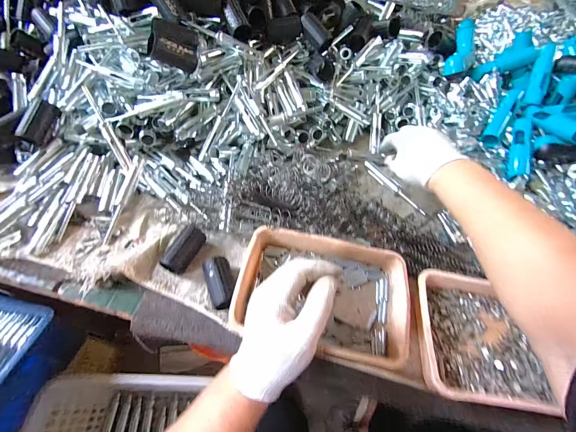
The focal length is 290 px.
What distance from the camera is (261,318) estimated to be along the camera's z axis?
24.9 cm

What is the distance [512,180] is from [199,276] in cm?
50.7

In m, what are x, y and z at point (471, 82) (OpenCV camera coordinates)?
(0.369, -0.270, 0.577)

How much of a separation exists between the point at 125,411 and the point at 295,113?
89.1 centimetres

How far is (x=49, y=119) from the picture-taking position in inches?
16.72

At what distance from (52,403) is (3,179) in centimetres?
44.7

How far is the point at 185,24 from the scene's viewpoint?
0.440 m

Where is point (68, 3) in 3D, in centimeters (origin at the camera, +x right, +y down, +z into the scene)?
(-39.3, -38.1, 51.6)

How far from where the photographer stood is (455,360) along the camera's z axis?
339 mm

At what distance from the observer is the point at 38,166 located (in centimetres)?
43.1

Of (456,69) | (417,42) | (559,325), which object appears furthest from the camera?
(417,42)

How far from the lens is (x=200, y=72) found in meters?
0.461

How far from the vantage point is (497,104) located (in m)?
0.554

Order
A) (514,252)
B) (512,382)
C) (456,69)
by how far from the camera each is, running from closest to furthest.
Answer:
(514,252) → (512,382) → (456,69)

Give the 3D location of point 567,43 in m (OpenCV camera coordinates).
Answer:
(0.720, -0.444, 0.735)

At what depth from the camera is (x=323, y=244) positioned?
383 mm

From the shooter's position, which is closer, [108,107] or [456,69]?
[108,107]

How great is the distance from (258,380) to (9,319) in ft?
1.994

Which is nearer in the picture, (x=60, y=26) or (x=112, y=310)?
(x=112, y=310)

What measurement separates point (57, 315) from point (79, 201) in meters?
0.261

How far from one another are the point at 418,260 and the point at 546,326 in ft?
0.532

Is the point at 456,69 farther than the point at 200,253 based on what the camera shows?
Yes

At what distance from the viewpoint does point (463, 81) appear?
54.8 cm
